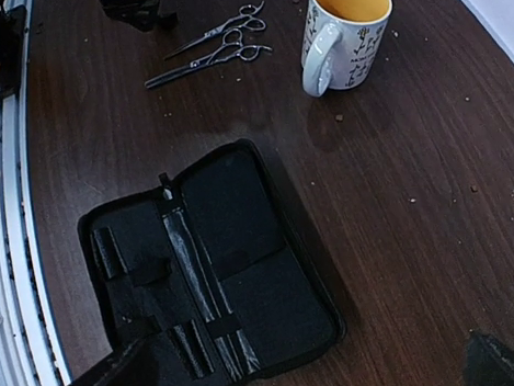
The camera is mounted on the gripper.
| the mug seen at (341,38) alignment move from the gripper axis | 3 cm to the right; 6 cm up |
| the case seen at (201,267) horizontal side vs hand | Left |
| forward reach from the gripper tips to the case seen at (201,267) | 21 cm |
| approach-axis distance from fingertips to the mug seen at (341,38) | 32 cm |
